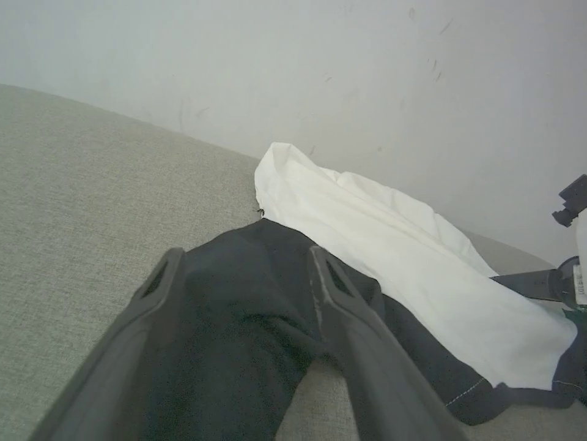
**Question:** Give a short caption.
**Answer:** Gripper over black and white cloth

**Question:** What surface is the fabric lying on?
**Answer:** a grey, fabric-like surface

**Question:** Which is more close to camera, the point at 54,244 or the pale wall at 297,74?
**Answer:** The point at 54,244, it seems.

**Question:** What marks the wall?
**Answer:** small dark scuffs

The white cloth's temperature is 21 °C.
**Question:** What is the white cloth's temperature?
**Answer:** 21 °C

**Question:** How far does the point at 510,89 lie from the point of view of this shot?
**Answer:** Its depth is about 22.3 inches.

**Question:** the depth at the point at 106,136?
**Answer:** Approximately 12.6 inches.

